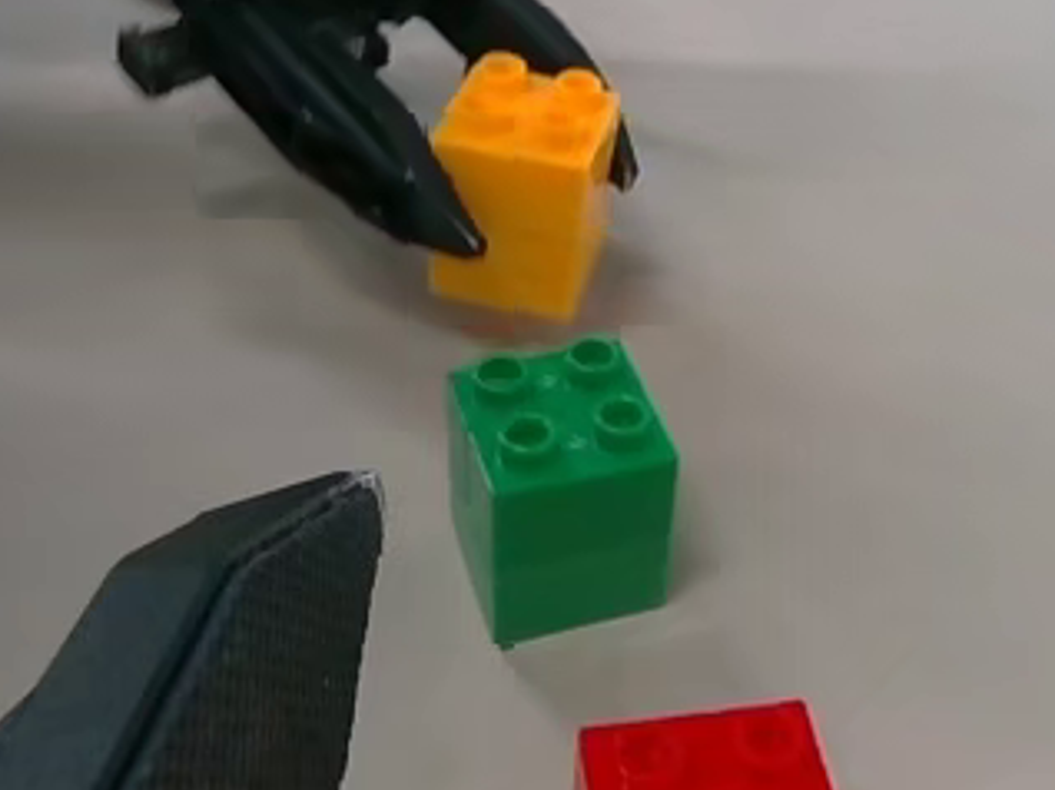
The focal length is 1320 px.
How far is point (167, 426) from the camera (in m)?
0.246
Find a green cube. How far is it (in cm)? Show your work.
Position in the image: (562, 453)
Opposite edges: (530, 357), (599, 617)
Span in the image = √((599 - 530)² + (617 - 357)²) = 269 px
Real span ≈ 4.5 cm
Distance from the camera = focal length · real span / span in the image = 1320 · 4.5 / 269 = 22.1 cm
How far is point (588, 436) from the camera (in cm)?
20.5
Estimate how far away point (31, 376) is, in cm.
25.2
